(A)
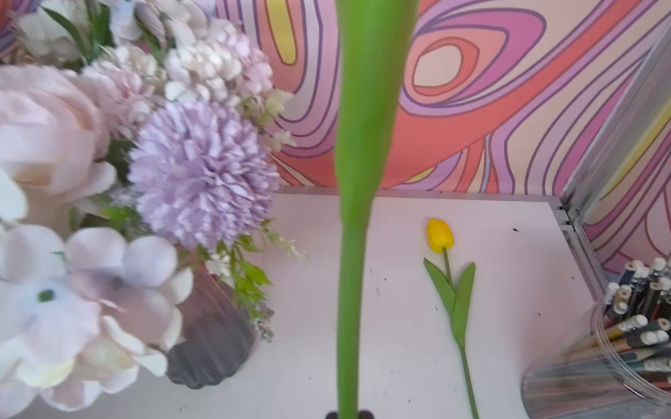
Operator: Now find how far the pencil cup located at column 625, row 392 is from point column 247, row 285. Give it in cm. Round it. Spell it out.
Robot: Twenty-eight centimetres
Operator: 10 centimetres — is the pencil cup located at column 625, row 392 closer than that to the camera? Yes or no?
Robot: No
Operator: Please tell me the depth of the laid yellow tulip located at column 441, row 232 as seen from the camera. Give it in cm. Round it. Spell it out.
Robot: Forty-nine centimetres
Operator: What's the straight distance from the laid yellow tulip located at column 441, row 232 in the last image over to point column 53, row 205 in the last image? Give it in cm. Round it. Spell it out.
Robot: Forty-three centimetres
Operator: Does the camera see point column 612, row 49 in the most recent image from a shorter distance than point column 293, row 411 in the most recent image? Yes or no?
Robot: No
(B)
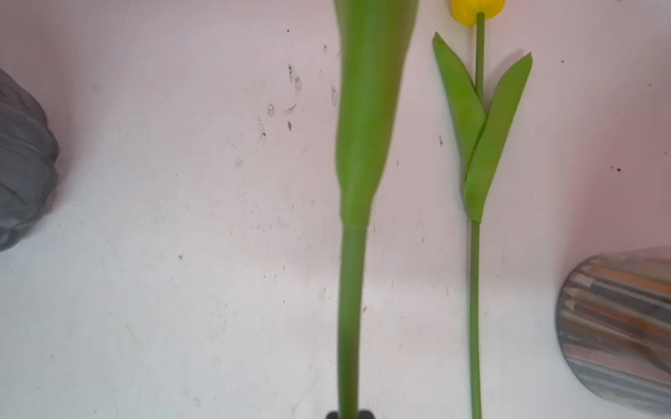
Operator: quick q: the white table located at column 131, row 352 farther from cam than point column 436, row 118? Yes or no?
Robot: No
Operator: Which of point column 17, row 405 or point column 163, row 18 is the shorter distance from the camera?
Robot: Point column 17, row 405
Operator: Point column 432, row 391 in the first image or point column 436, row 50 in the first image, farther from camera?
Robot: Point column 436, row 50 in the first image
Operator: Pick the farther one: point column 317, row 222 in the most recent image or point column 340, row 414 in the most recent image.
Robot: Point column 317, row 222 in the most recent image
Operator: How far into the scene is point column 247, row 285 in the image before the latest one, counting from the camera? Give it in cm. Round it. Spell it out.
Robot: Eighteen centimetres
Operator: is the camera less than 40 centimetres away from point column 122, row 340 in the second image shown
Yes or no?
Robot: Yes
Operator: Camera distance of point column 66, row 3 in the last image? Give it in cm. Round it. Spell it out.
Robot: Twenty-three centimetres
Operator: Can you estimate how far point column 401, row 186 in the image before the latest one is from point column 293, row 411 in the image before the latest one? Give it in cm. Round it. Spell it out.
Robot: Thirty-six centimetres
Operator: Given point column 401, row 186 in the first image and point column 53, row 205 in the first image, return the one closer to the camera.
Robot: Point column 53, row 205 in the first image
